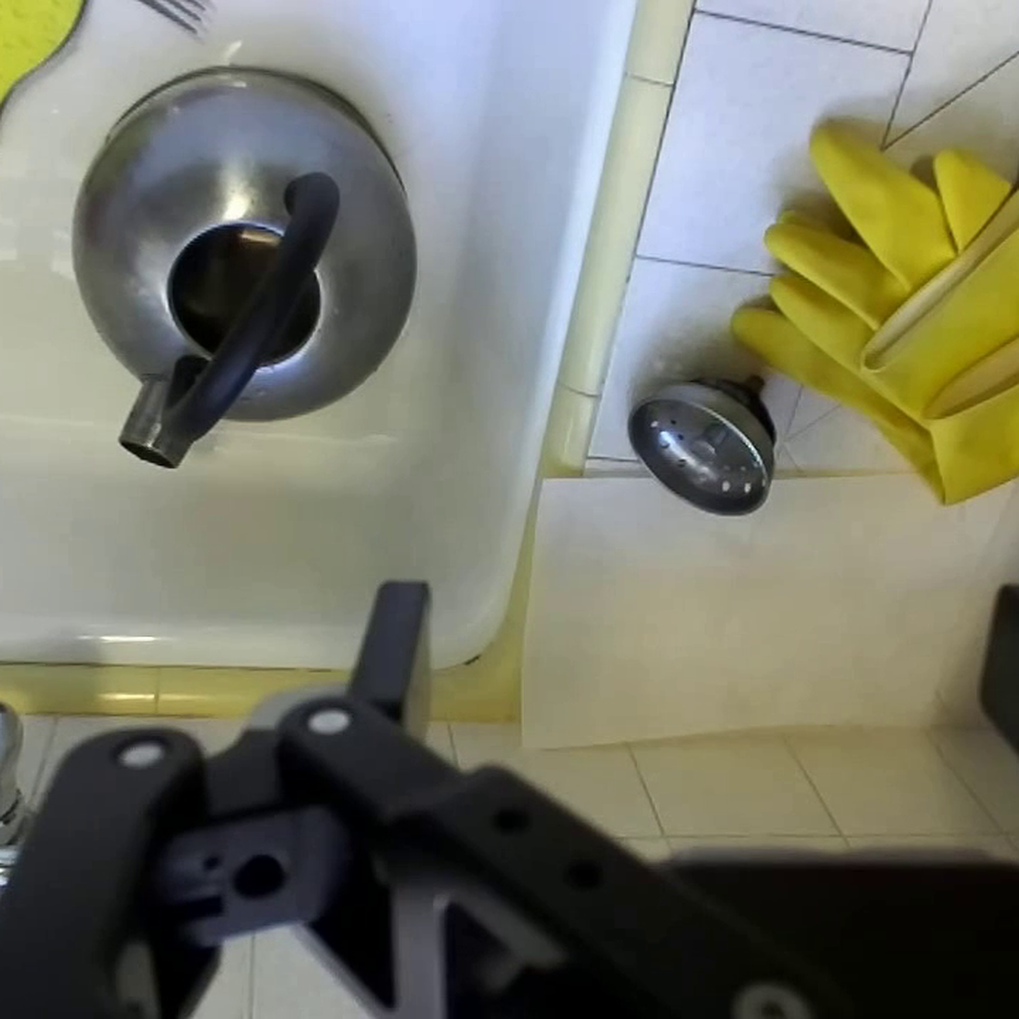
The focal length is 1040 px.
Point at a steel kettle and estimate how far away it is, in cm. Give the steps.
Pixel: (201, 217)
Endpoints: (196, 74), (290, 417)
Size in pixels = sqrt((290 - 196)^2 + (417 - 74)^2) = 356 px
Real size ≈ 18.7 cm
Depth = focal length * real size / size in pixels = 1040 * 18.7 / 356 = 54.6 cm
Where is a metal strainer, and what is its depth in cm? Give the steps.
Pixel: (699, 426)
Endpoints: (635, 451), (774, 444)
Size in pixels = sqrt((774 - 635)^2 + (451 - 444)^2) = 139 px
Real size ≈ 7.4 cm
Depth = focal length * real size / size in pixels = 1040 * 7.4 / 139 = 55.4 cm
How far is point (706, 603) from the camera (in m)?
0.615
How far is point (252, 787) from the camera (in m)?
0.111
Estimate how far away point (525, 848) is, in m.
0.087
